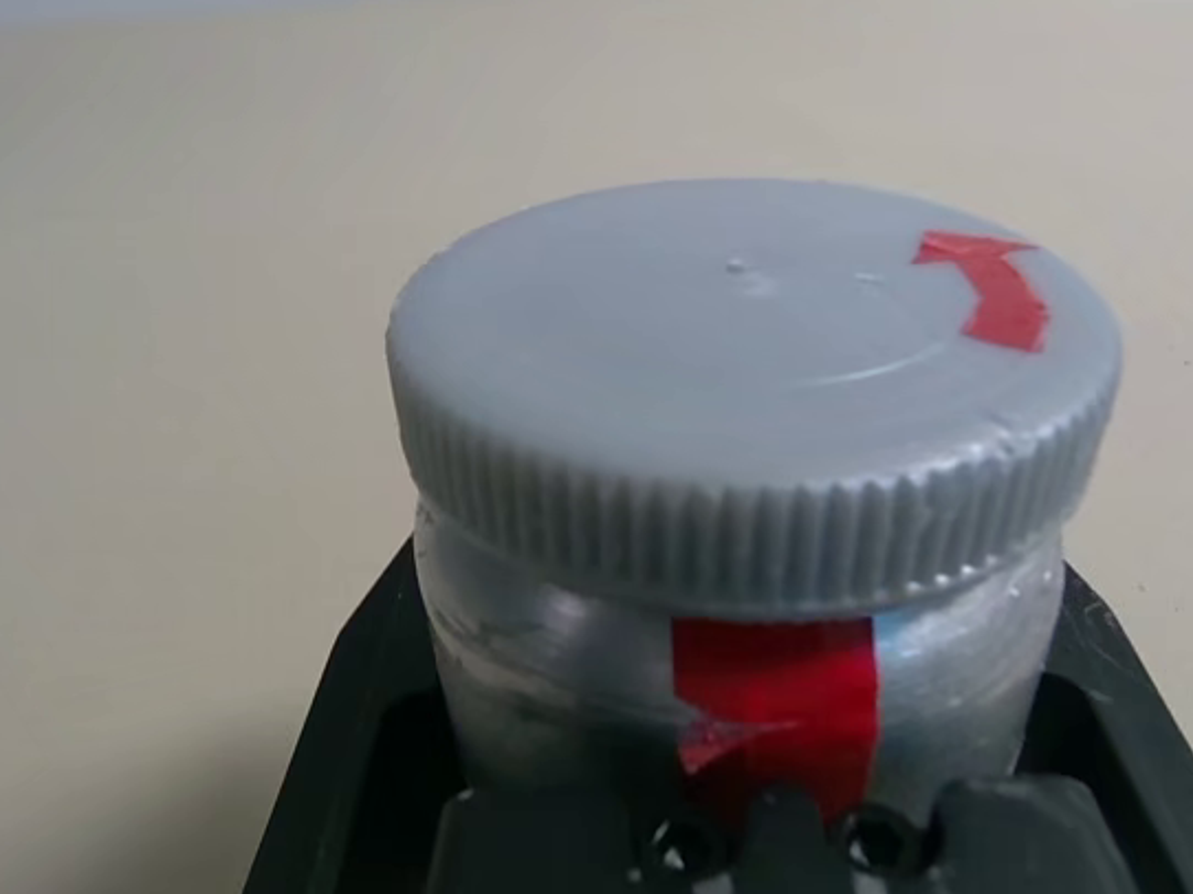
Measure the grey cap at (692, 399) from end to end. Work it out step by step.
Physical span ≈ 5.4 cm
Edge pixels: (397, 399), (1110, 399)
Apparent span = 1110 - 397 = 713 px
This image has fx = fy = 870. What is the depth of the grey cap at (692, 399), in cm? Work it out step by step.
Distance from the camera = focal length * physical span / apparent span = 870 * 5.4 / 713 = 6.6 cm
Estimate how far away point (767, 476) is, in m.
0.056
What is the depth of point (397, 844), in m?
0.077
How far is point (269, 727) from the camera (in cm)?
16.1
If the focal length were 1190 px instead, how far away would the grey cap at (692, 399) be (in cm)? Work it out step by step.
Distance from the camera = focal length * physical span / apparent span = 1190 * 5.4 / 713 = 9.0 cm
